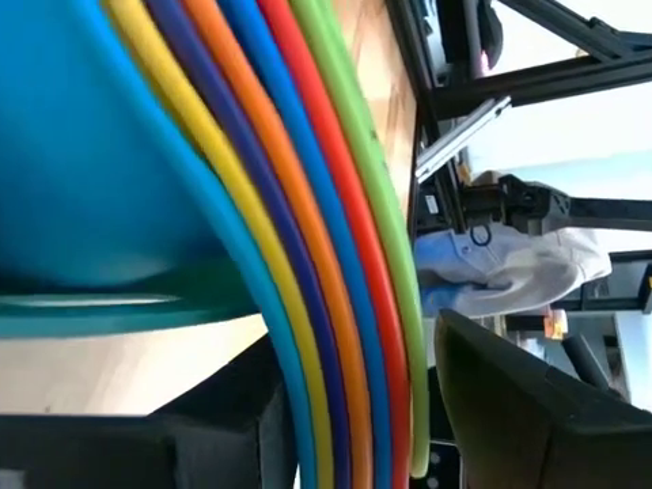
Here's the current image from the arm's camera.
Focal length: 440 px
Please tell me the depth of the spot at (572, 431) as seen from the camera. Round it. About 2in.
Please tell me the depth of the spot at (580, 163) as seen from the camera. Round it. About 88in.
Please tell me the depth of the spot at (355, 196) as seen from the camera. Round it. About 3in.
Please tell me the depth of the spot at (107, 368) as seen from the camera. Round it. About 5in.
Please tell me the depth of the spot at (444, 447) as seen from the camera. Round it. About 13in.
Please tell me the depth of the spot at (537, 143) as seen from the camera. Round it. About 88in.
